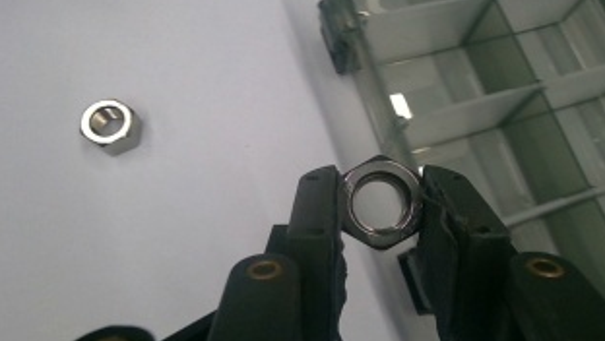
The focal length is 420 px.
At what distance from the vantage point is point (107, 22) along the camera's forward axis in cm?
21.9

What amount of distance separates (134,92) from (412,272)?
0.498 feet

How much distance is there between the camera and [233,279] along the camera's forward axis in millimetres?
68

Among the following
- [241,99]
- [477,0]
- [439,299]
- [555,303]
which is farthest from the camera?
[241,99]

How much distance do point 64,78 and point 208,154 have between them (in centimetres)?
7.8

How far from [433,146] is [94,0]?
18.5cm

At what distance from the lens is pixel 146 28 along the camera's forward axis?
219 millimetres

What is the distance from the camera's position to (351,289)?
0.18 meters

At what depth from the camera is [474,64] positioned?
209mm

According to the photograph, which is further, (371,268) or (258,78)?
(258,78)

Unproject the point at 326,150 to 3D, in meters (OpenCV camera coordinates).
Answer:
(0.012, -0.010, 0.200)

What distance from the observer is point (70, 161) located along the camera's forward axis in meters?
0.20

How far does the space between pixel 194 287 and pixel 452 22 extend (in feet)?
0.54

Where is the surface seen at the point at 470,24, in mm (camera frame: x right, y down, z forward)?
(81, -71, 197)

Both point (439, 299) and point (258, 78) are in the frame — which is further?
point (258, 78)

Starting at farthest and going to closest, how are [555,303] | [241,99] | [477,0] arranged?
[241,99] → [477,0] → [555,303]

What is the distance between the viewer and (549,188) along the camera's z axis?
0.18 meters

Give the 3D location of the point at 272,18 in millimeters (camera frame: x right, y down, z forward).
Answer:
(-15, -79, 222)

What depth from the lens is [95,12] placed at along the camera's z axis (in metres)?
0.22

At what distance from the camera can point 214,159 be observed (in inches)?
7.78

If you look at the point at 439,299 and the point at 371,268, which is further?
the point at 371,268

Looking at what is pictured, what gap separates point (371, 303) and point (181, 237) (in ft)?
0.28

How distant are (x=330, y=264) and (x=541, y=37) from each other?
211 mm
